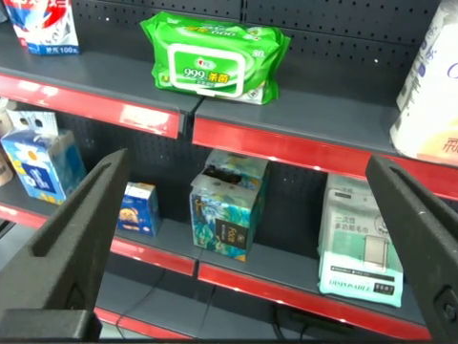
Q1. The green packet less wide than 0.051 m? Return a boolean.
A1. False

Q2. What's the real length of the green packet, longest dimension?
A2. 0.181 m.

Q3. Depth comparison between the tissue pack near 138,213 and the green packet: which is farther?
A3. The tissue pack.

